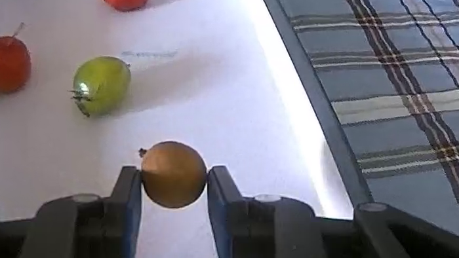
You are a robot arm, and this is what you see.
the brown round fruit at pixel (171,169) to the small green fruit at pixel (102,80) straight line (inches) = 4.5
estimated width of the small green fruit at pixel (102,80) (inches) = 1.1
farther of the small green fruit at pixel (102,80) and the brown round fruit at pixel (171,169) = small green fruit
